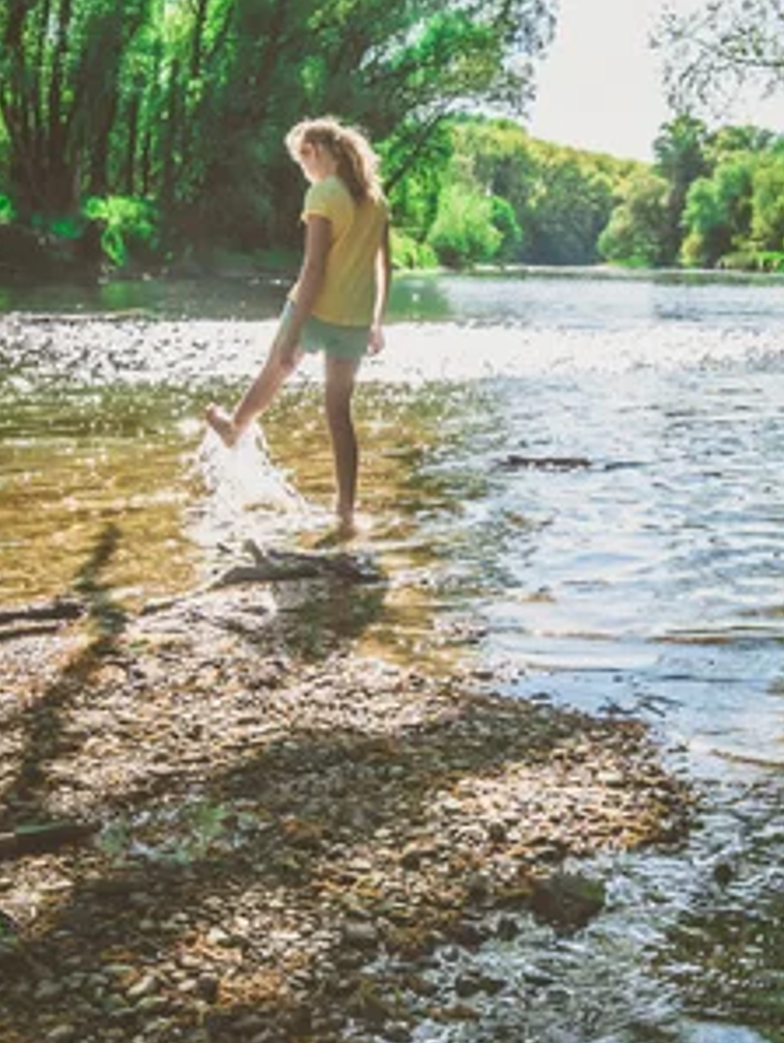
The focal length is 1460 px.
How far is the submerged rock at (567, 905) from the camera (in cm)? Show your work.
Edges: (529, 900), (605, 900)
Actual size ≈ 21.6 cm
Size in pixels = 605 − 529 = 76 px
Distance from the camera = focal length × actual size ÷ size in pixels = 1460 × 21.6 ÷ 76 = 414.9 cm
